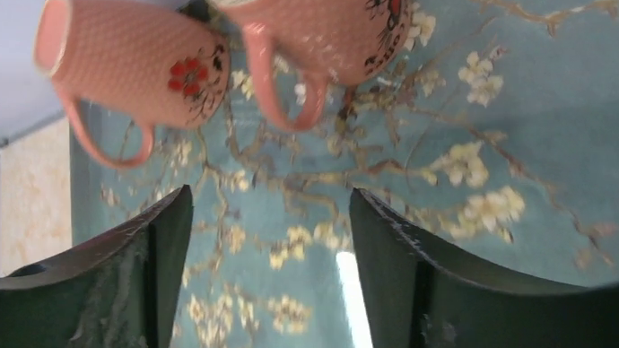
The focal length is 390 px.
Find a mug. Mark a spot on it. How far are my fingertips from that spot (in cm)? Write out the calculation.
Where the fingertips would meet: at (271, 197), depth: about 14.9 cm
Mug: at (126, 56), depth: about 22.5 cm
Ahead = object depth - fingertip depth = 22.5 - 14.9 = 7.6 cm
Right of the fingertips: about -8.6 cm
Down from the fingertips: about -7.1 cm
Distance = sqrt(ahead^2 + right^2 + down^2) = sqrt(7.6^2 + (-8.6)^2 + (-7.1)^2) = 13.5 cm
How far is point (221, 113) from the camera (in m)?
0.28
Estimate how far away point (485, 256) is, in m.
0.17
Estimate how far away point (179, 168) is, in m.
0.30
